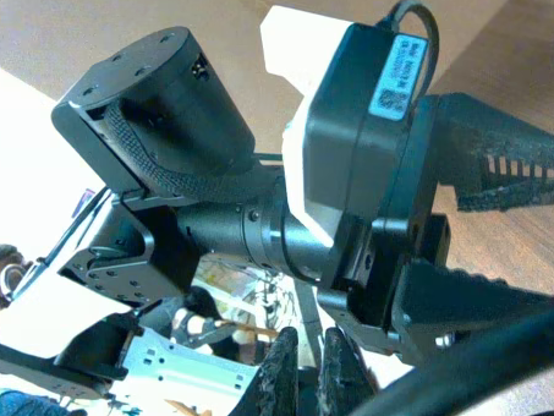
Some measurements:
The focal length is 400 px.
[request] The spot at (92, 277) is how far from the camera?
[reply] 241 mm
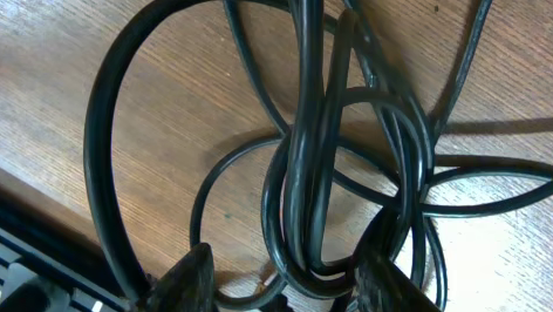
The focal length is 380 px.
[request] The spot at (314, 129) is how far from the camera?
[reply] 107 mm
